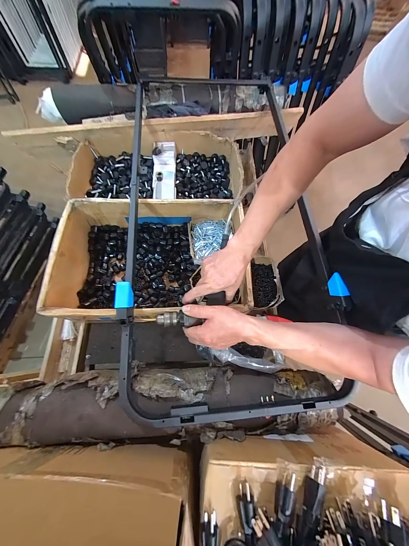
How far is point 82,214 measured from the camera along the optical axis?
0.623 metres

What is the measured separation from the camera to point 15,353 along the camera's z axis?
120.4 cm

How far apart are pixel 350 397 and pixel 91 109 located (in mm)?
1256

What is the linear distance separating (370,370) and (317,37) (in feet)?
3.633

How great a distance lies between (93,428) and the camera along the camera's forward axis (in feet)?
1.258

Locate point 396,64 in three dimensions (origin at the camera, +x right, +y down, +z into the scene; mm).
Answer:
(211, -229, 215)

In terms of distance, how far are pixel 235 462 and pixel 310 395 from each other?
8.17 inches

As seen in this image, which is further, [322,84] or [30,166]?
[30,166]

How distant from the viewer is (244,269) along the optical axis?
17.11 inches

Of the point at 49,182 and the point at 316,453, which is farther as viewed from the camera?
the point at 49,182

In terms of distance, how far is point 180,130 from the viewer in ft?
2.472

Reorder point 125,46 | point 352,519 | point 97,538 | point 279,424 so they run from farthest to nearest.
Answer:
point 125,46 > point 279,424 > point 352,519 > point 97,538

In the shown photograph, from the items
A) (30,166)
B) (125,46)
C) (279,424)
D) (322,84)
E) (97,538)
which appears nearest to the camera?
(97,538)

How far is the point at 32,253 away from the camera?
1261mm

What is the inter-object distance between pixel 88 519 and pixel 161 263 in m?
0.558

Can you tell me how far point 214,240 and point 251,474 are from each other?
558mm

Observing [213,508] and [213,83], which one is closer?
[213,508]

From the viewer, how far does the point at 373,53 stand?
23.6 centimetres

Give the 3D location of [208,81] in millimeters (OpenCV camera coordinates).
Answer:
(14, -713, 730)

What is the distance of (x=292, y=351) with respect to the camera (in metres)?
0.370

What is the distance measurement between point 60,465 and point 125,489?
0.129 m

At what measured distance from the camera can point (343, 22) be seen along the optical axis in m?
0.650

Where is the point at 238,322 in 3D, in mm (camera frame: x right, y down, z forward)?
(67, 98, 388)
